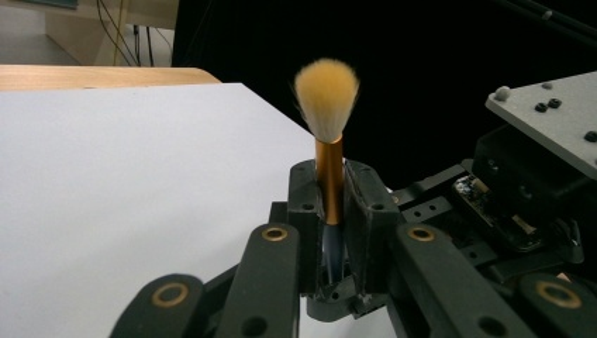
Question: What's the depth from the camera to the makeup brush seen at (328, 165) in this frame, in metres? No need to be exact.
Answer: 0.09 m.

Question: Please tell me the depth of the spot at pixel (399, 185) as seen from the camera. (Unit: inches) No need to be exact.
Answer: 42 in.

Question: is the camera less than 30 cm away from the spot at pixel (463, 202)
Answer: Yep.

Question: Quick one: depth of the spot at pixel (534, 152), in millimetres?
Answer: 138 mm.

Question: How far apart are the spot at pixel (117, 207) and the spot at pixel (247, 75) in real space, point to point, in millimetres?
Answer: 1164 mm.

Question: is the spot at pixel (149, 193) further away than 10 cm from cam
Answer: Yep.

